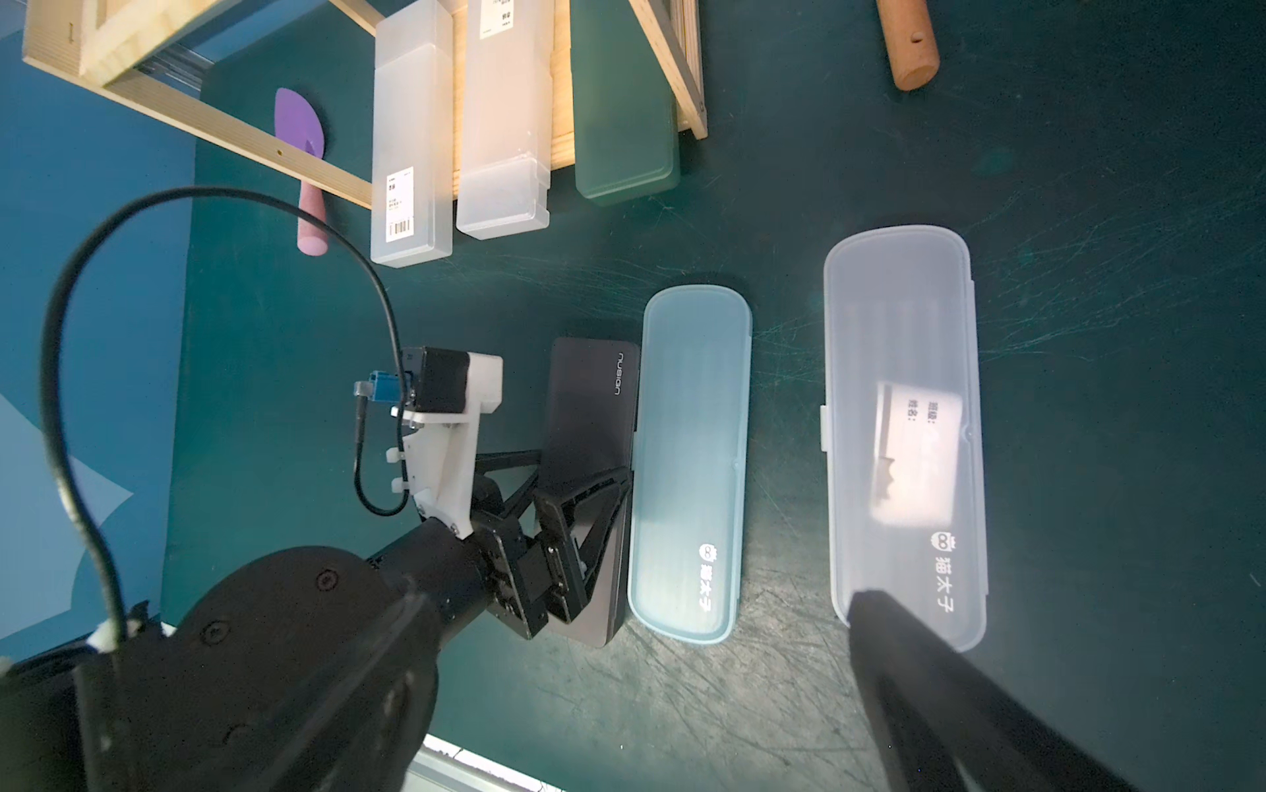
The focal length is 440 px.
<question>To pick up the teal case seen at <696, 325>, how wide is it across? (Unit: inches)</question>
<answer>2.9</answer>
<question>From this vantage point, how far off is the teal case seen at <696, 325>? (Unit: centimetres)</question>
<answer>30.0</answer>
